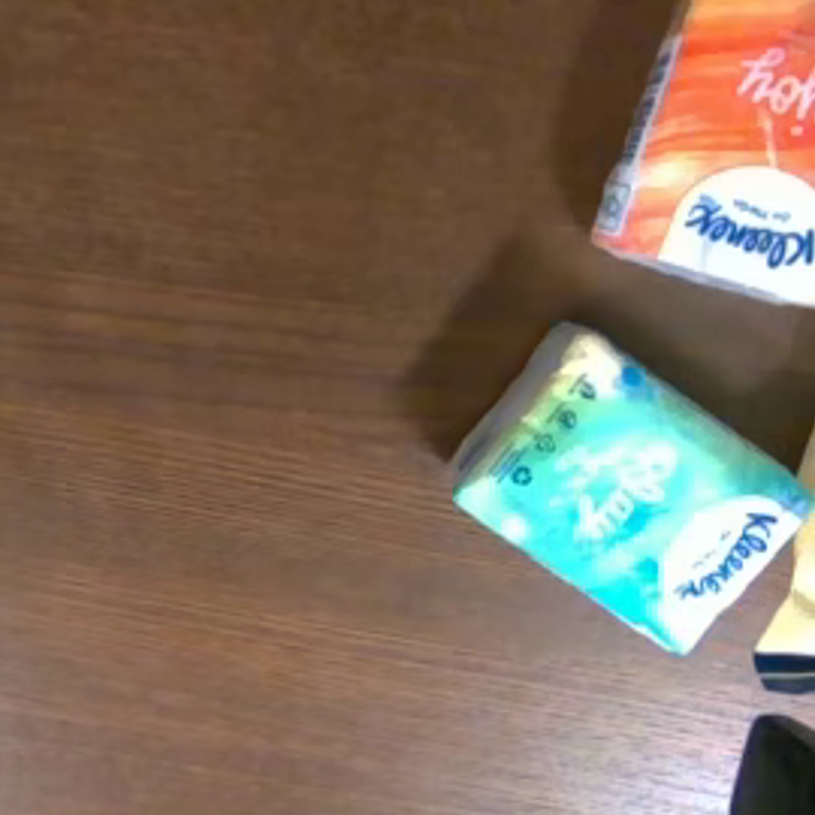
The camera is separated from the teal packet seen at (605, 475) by 24 cm.
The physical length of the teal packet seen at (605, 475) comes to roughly 8 cm.
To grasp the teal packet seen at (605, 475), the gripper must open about 5 cm.
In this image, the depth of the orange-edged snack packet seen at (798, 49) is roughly 21 cm.
